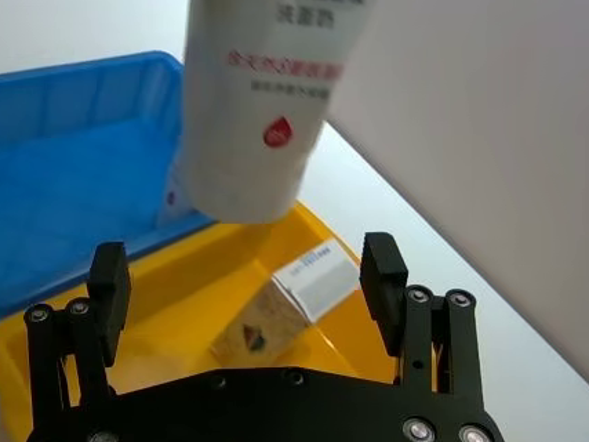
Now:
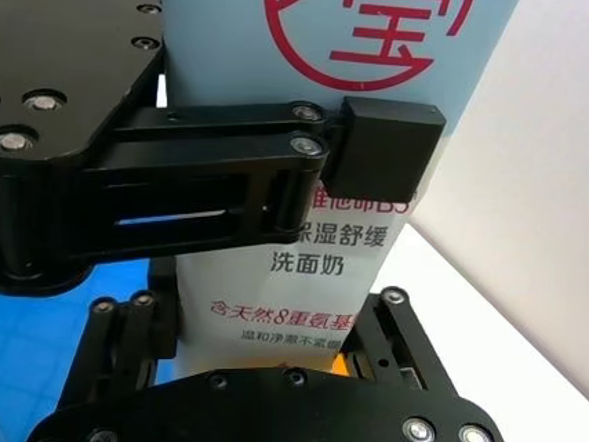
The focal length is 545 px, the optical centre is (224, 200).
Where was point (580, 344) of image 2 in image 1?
[484, 241]
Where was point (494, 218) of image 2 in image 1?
[419, 133]
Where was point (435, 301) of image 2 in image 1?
[364, 203]
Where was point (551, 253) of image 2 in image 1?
[465, 162]
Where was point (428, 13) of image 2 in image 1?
out of view
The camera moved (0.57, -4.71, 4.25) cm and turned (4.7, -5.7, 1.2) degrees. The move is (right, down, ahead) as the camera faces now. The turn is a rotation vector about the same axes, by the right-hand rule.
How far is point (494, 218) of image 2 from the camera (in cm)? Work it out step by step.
Same point in image 1: (419, 133)
Lens distortion: small
Corrected for the turn = (419, 133) rotated by (-4.7, 5.7, -1.2) degrees = (480, 171)
Parallax in y = 171 - 218 = -47 px
Pixels from centre = 171 - 200 = -29 px
Depth = (focal length * move down - pixels from centre * move ahead) / parallax = (545 * (-4.71) - (-29) * 4.25) / (-47) = (-2566.95 - (-123.25)) / (-47) = -2443.7 / (-47) = 52.0 cm
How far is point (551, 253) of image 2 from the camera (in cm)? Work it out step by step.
Same point in image 1: (465, 162)
Lens distortion: small
Corrected for the turn = (465, 162) rotated by (-4.7, 5.7, -1.2) degrees = (532, 200)
Parallax in y = 200 - 253 = -53 px
Pixels from centre = 200 - 200 = 0 px
Depth = (focal length * move down - pixels from centre * move ahead) / parallax = (545 * (-4.71) - 0 * 4.25) / (-53) = (-2566.95 - 0) / (-53) = -2566.95 / (-53) = 48.4 cm
